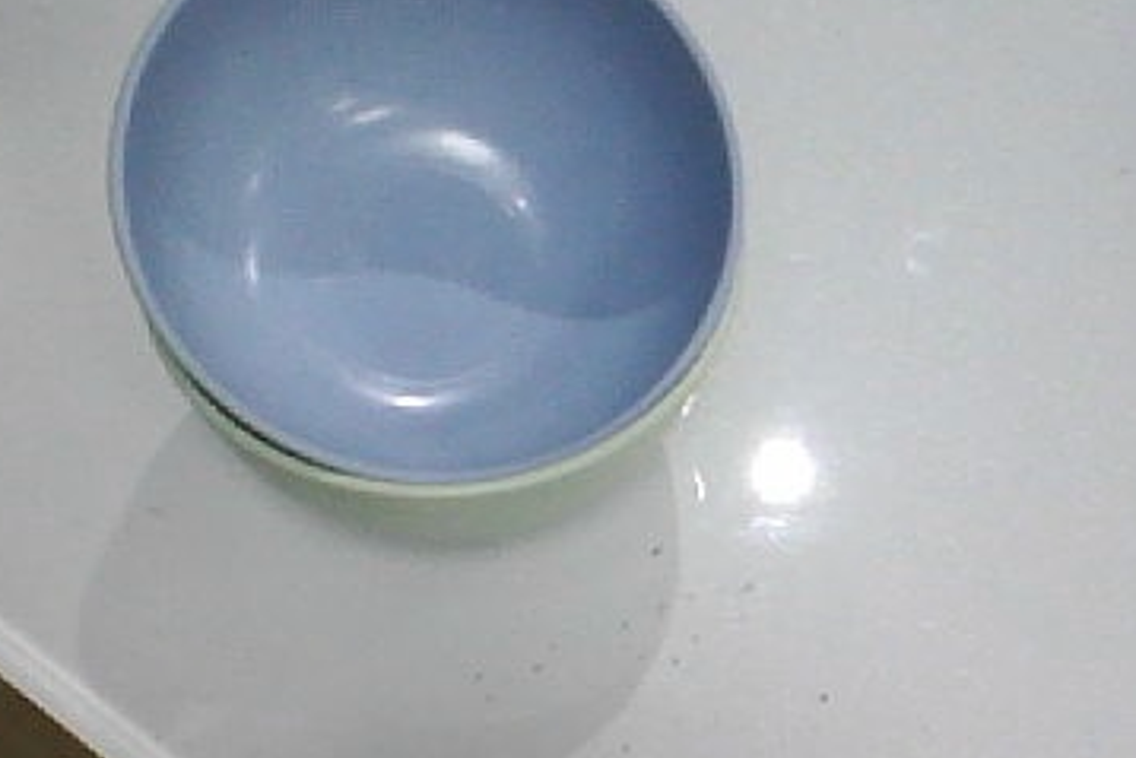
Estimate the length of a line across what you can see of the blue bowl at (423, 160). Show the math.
Actual span ~ 13.2 cm
Edge pixels: (112, 188), (734, 188)
Span in the image = 734 - 112 = 622 px
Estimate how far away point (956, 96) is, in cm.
44.1
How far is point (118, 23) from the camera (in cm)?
45.9
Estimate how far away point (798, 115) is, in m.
0.439
